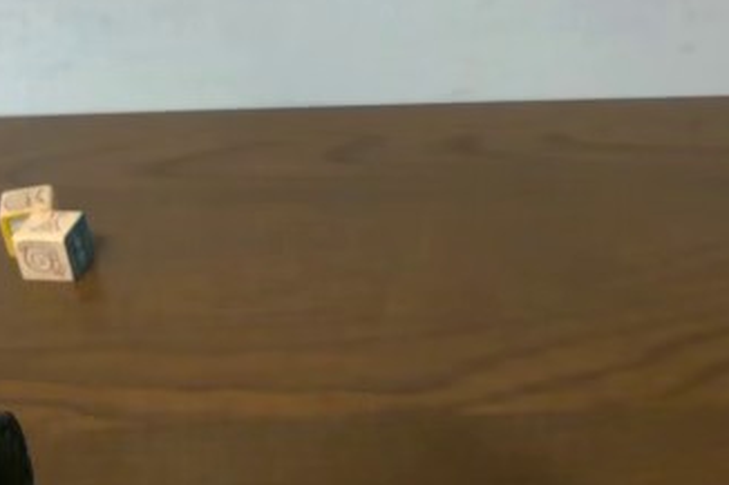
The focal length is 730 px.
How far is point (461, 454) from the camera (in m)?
0.300
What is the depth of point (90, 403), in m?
0.328
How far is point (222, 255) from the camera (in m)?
0.427
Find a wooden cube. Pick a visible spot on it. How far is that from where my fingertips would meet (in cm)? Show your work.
Where the fingertips would meet: pixel (372, 473), depth ≈ 9.5 cm
Wooden cube: pixel (54, 235), depth ≈ 39.1 cm
Ahead = object depth − fingertip depth = 39.1 − 9.5 = 29.6 cm
Right of the fingertips ≈ -17.2 cm
Down from the fingertips ≈ -1.9 cm
Straight-line distance = √(ahead² + right² + down²) = √(29.6² + (-17.2)² + (-1.9)²) = 34.3 cm
